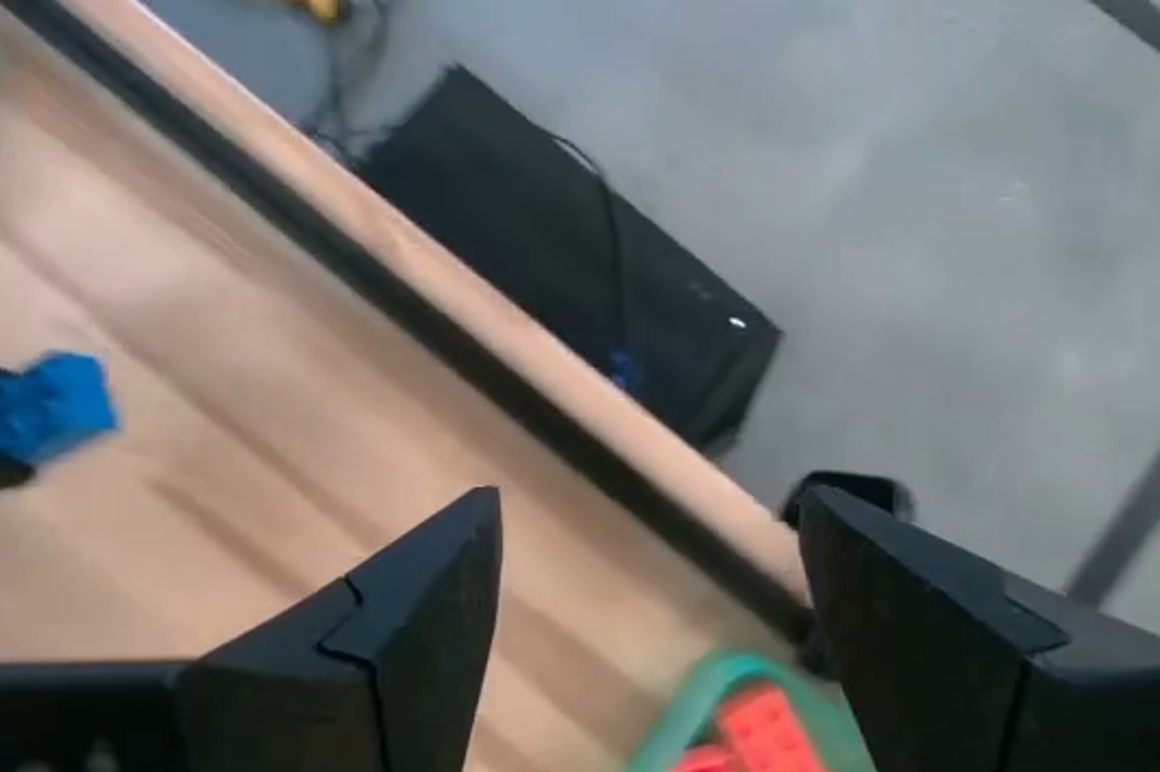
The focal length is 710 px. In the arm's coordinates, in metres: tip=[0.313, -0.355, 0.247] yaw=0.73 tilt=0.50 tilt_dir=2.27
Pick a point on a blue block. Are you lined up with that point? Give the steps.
Blue block: pixel (40, 412)
Spot straight below the gripper: (605, 499)
Error right in the picture ≈ -0.222 m
Error up in the picture ≈ 0.032 m
Picture right, in the arm's axes = (cos(yaw), sin(yaw)) = (cos(0.73), sin(0.73)) = (0.745, 0.667)
Picture up, in the arm's axes = (-sin(yaw), cos(yaw)) = (-0.667, 0.745)
Move = error right × picture right + error up × picture up = -0.222 × (0.745, 0.667) + 0.032 × (-0.667, 0.745) = (-0.187, -0.124) m
New position = tip + move = (0.313, -0.355) + (-0.187, -0.124) = (0.126, -0.479) m
Distance to move = √((-0.187)² + (-0.124)²) = 0.224 m
Lined up (within 0.02 m)? 0.224 ≥ 0.02, so no
